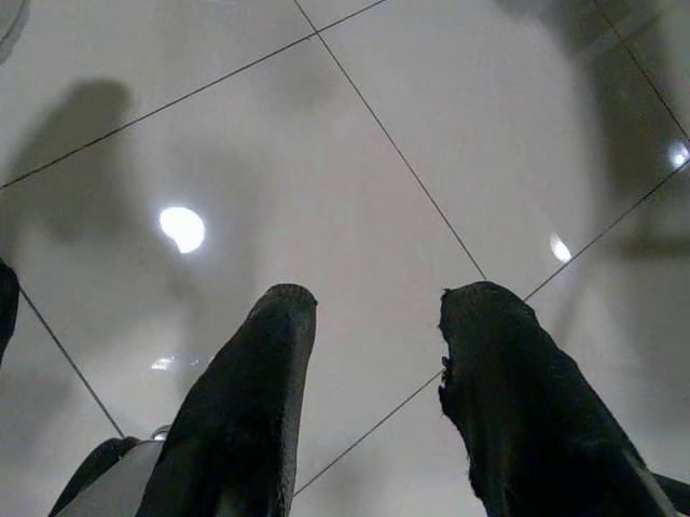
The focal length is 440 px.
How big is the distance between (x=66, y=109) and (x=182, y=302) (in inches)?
12.88

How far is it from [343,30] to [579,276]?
63.5 cm

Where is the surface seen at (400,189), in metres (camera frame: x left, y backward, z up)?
(-0.096, -0.740, 0.108)

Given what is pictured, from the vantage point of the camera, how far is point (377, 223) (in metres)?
0.714

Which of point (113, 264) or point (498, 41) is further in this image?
point (498, 41)

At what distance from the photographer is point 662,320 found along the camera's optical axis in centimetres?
86.4

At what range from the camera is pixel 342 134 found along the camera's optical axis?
731 millimetres

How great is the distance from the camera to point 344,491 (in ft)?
2.062

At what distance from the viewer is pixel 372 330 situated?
677 mm

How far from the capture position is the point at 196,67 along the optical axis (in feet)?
2.257

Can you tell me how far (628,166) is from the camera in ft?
2.865

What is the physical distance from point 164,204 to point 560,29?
2.789 feet

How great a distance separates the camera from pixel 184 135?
665mm

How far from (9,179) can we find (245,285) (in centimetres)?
35.2

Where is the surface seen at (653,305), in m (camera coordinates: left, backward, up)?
(-0.619, -0.863, -0.106)

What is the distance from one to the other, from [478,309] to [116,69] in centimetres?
73.8

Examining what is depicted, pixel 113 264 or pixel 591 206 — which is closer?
pixel 113 264

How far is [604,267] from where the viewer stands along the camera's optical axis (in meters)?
0.846

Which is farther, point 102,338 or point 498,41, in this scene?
point 498,41

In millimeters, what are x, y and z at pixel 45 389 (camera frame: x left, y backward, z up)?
(391, -569, -180)

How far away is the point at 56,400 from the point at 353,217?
1.595 ft
